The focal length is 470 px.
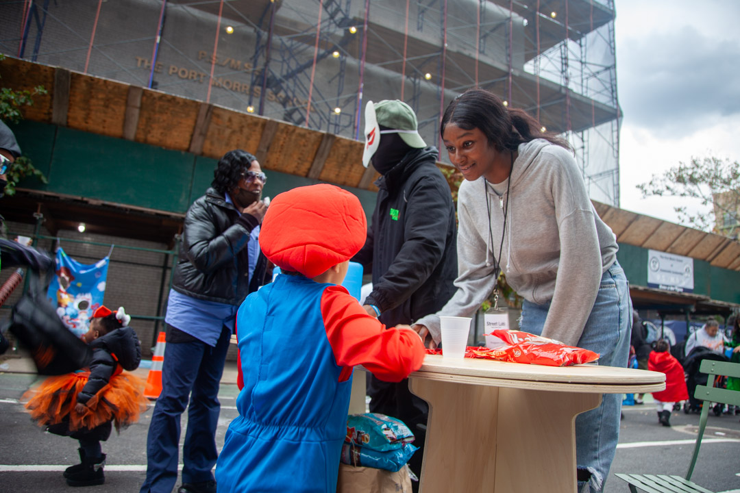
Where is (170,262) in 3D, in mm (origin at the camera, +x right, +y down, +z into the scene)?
(-5154, 417, 12125)

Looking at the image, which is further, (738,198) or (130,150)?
(738,198)

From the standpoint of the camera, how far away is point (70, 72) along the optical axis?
8.37 metres

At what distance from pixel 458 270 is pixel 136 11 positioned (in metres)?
15.1

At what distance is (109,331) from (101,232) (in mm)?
9226

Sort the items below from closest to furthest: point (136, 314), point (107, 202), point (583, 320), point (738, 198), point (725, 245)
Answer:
point (583, 320)
point (107, 202)
point (136, 314)
point (725, 245)
point (738, 198)

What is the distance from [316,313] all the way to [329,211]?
37cm

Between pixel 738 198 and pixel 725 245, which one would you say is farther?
pixel 738 198

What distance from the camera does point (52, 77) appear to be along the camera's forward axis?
8.31 m

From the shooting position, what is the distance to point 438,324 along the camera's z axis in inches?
83.7

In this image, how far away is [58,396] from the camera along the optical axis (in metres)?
3.09

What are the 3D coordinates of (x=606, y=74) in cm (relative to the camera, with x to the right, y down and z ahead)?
(1058, -767, 2094)

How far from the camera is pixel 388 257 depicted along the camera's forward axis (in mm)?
2846

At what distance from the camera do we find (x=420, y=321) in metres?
2.13

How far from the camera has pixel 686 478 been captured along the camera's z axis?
9.68 ft

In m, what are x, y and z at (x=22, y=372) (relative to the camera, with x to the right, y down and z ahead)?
(-5.24, 1.89, 7.05)

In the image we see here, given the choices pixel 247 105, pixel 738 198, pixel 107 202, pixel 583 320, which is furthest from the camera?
pixel 738 198

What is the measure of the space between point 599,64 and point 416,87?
9.32 meters

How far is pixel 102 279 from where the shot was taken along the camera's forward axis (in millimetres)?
8414

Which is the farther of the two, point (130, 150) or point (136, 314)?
point (136, 314)

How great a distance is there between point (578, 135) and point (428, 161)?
20.2m

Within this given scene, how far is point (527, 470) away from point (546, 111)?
2104 cm

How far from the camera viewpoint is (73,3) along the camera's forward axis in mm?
13156
